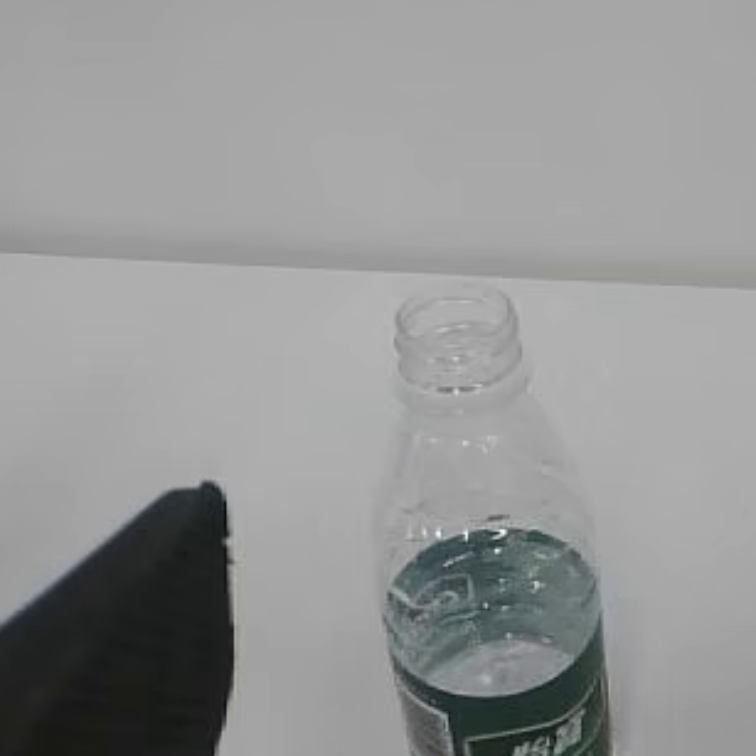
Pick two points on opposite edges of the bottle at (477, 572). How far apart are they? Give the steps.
True span ≈ 5.5 cm
Opposite edges: (383, 582), (594, 561)
Span in pixels = √((594 - 383)² + (582 - 561)²) = 212 px
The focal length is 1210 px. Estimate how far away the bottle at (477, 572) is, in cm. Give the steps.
Distance from the camera = focal length × true span / span in pixels = 1210 × 5.5 / 212 = 31.4 cm
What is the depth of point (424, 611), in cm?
30.2
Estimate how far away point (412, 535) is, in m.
0.299
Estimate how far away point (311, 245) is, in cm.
66.4
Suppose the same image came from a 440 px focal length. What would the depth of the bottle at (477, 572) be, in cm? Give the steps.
Distance from the camera = focal length × true span / span in pixels = 440 × 5.5 / 212 = 11.4 cm
